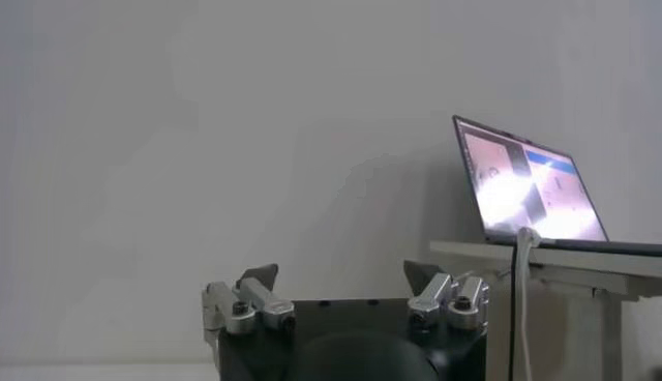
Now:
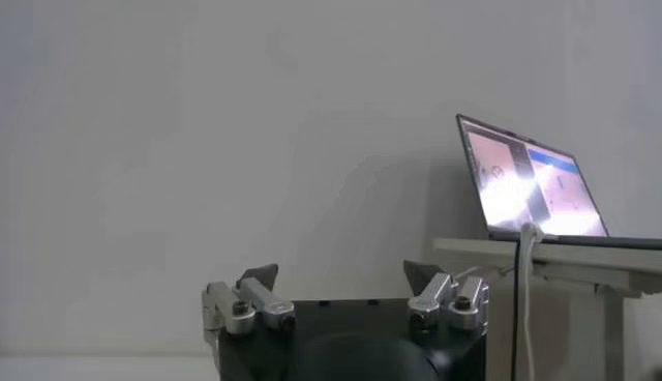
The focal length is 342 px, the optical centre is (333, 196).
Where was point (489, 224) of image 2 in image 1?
[486, 226]
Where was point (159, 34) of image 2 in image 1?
[151, 36]
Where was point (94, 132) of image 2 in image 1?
[85, 135]
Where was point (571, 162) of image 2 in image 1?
[569, 162]
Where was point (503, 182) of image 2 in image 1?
[499, 184]
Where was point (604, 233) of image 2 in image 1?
[603, 235]
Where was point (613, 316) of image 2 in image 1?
[611, 319]
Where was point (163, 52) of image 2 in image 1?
[156, 53]
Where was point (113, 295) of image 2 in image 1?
[105, 301]
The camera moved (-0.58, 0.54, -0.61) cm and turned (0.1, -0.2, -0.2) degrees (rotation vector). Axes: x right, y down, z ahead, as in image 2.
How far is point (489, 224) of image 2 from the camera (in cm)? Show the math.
In image 1: (486, 226)
Lens distortion: small
With the camera's turn undone = (486, 226) rotated by (-0.1, 0.2, 0.2) degrees = (487, 227)
Shift in y = 227 - 224 = 3 px, too small to triangulate
Estimated depth ≈ 55.4 cm
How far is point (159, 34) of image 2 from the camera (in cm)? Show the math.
In image 1: (151, 36)
Lens distortion: small
With the camera's turn undone = (151, 36) rotated by (-0.1, 0.2, 0.2) degrees = (153, 36)
Shift in x = 153 - 159 = -6 px, too small to triangulate
Estimated depth ≈ 53.3 cm
